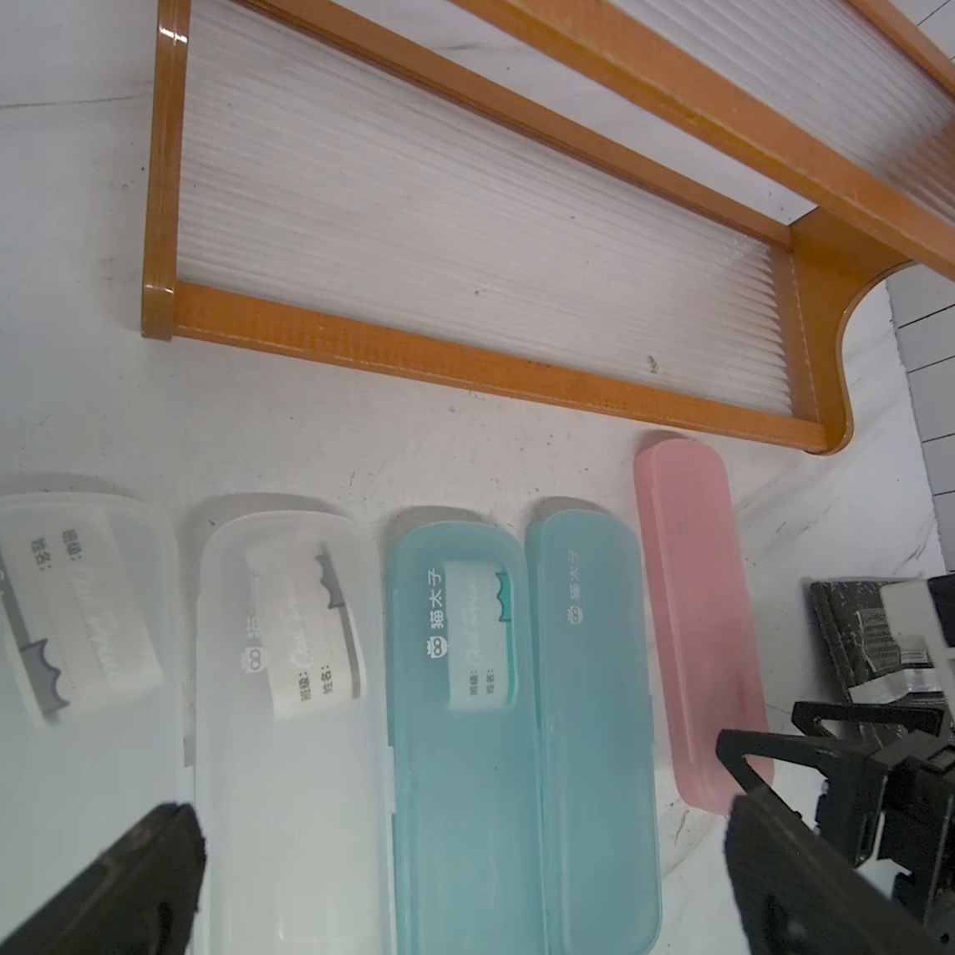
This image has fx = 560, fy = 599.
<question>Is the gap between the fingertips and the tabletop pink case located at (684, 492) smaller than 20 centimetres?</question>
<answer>no</answer>
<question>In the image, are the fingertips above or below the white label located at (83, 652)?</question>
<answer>below</answer>
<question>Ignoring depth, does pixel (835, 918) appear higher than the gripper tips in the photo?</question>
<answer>no</answer>
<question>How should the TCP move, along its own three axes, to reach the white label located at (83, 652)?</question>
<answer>13.2 centimetres to the left, 5.2 centimetres down, 9.9 centimetres forward</answer>
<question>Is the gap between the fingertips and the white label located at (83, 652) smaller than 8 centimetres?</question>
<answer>no</answer>
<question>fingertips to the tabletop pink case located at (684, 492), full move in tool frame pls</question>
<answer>16.2 centimetres to the right, 7.5 centimetres down, 27.3 centimetres forward</answer>
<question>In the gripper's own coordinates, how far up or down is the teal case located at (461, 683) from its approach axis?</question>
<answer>11.4 centimetres down</answer>
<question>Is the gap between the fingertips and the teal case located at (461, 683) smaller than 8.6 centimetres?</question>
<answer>no</answer>
